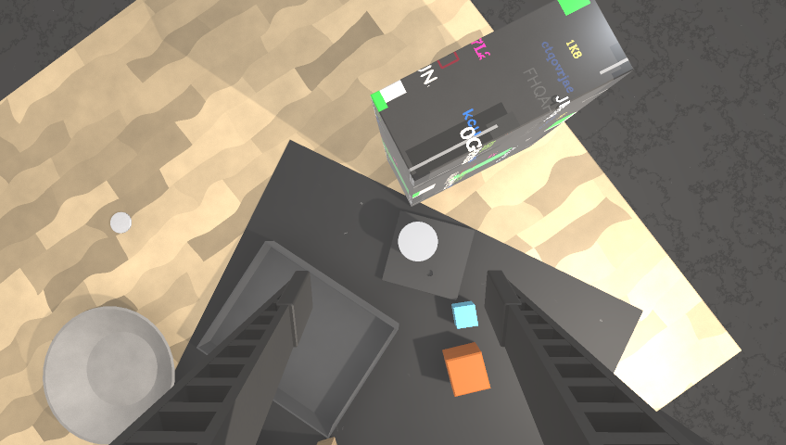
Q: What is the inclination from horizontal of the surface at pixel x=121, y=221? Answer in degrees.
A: 0°.
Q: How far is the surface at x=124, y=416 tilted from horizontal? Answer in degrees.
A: 31°.
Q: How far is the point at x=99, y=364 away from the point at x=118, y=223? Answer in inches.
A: 6.5 inches.
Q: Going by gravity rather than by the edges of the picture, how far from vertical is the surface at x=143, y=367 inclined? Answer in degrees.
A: 90°.
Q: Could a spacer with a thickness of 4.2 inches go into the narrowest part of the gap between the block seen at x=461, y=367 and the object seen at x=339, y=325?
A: No.
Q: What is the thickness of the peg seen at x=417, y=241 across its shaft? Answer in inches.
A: 1.6 inches.
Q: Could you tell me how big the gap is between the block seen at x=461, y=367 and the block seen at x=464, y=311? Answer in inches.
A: 0.9 inches.
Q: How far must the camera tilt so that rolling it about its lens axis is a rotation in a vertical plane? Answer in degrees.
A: 87°.
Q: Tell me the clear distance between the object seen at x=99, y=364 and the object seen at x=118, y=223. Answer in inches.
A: 3.3 inches.
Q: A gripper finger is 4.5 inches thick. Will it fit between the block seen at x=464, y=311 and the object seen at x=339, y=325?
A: No.
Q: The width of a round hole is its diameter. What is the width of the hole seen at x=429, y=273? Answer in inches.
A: 0.3 inches.
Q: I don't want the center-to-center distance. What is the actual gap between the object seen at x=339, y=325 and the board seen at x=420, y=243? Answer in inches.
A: 1.2 inches.
